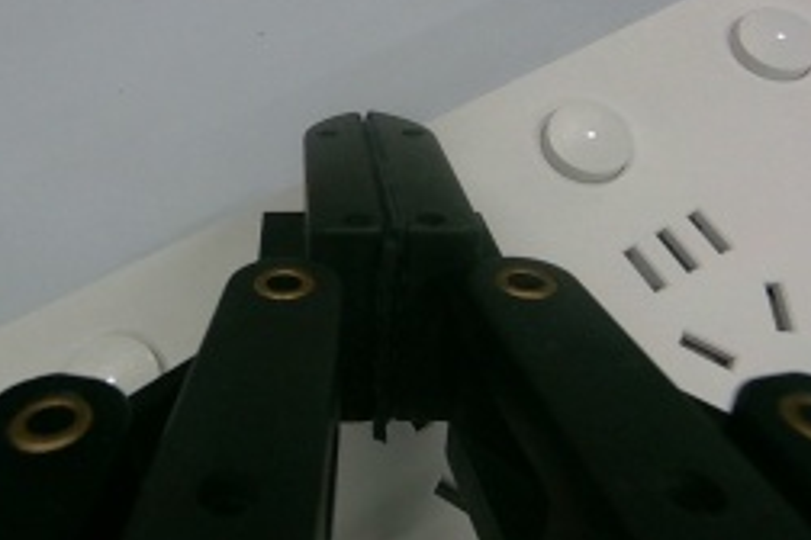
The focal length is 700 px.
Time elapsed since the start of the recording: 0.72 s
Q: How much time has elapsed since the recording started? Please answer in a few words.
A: 0.72 seconds
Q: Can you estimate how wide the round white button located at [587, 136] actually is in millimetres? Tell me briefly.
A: Roughly 15 mm.
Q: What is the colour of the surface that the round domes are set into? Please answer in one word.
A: White
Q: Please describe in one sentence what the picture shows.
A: A closed black robotic gripper is positioned above a white panel with socket slots and round, glossy white buttons.
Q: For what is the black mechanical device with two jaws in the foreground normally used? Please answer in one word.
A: Gripping
